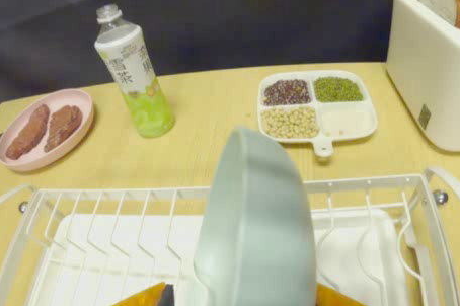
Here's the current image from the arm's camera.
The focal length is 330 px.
the toaster distance to camera = 286 mm
straight-line distance the bottle near (133, 71) to the toaster near (458, 77) = 394 mm
nearer the camera, the pink dish or the bottle = The bottle
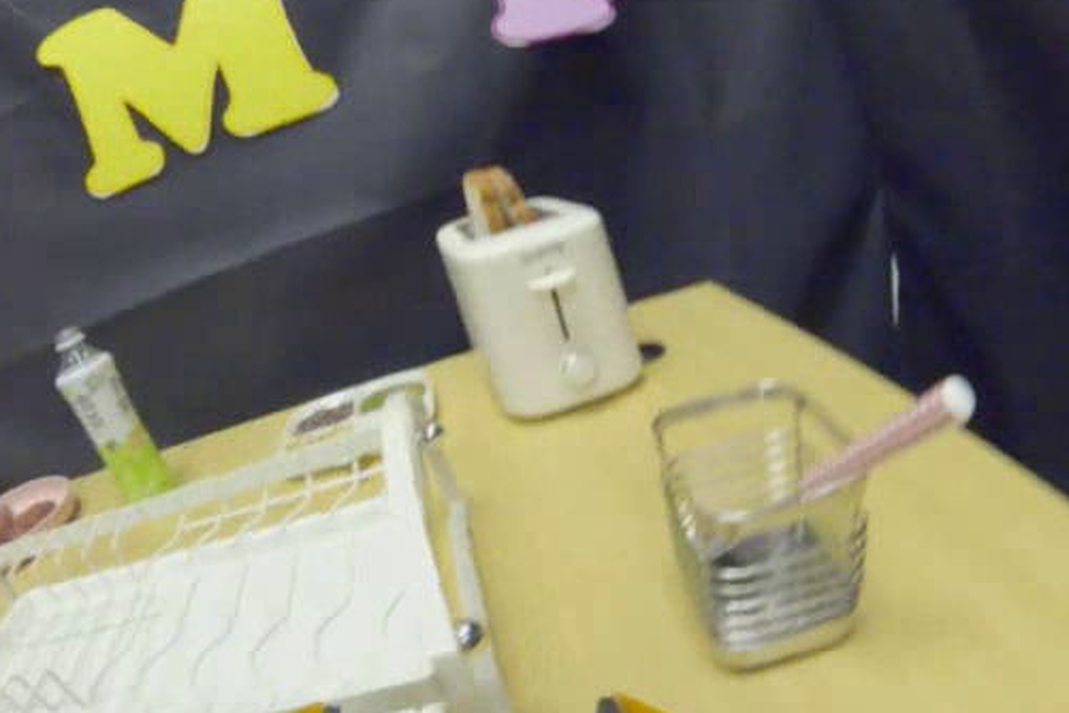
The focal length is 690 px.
the tabletop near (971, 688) distance to camera = 211 mm
straight-line distance the cream toaster near (543, 302) to the spoon near (888, 440) = 350 mm
nearer the camera, the spoon or the cream toaster = The spoon
